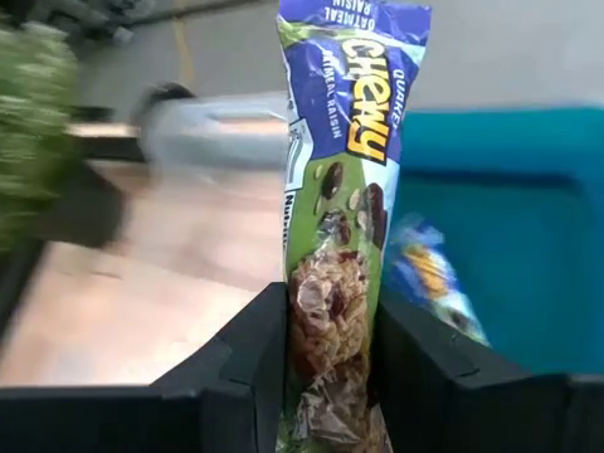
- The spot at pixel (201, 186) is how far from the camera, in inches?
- Looks like 13.9 inches.
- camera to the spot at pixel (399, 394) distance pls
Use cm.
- Depth: 7.9 centimetres.
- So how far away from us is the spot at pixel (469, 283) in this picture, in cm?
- Maybe 22.6 centimetres.
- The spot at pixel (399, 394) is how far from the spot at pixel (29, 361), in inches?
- Just about 15.9 inches.
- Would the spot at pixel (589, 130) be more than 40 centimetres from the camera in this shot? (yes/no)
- No.
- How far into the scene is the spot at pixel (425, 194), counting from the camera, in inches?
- Roughly 10.1 inches.
